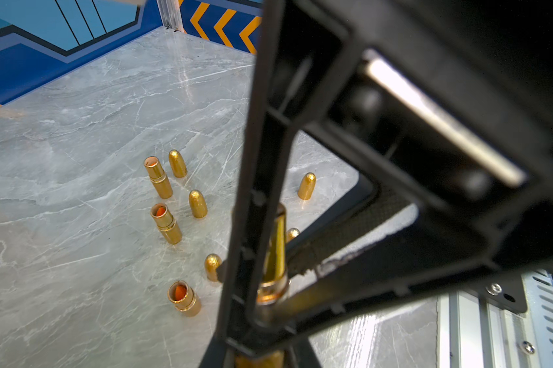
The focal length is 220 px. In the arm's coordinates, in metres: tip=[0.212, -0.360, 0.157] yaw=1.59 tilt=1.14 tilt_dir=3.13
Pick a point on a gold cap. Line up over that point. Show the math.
Gold cap: pixel (176, 160)
Spot straight below the gripper: (251, 346)
Error right in the image ~ -0.105 m
Error up in the image ~ 0.190 m
Image right, in the arm's axes = (cos(yaw), sin(yaw)) = (cos(1.59), sin(1.59)) = (-0.019, 1.000)
Image up, in the arm's axes = (-sin(yaw), cos(yaw)) = (-1.000, -0.019)
Move = error right * image right + error up * image up = -0.105 * (-0.019, 1.000) + 0.190 * (-1.000, -0.019) = (-0.188, -0.109) m
New position = tip + move = (0.212, -0.360) + (-0.188, -0.109) = (0.024, -0.469) m
Length of the move = sqrt((-0.188)**2 + (-0.109)**2) = 0.217 m
Lined up to begin with (within 0.02 m)? 0.217 >= 0.02, so no
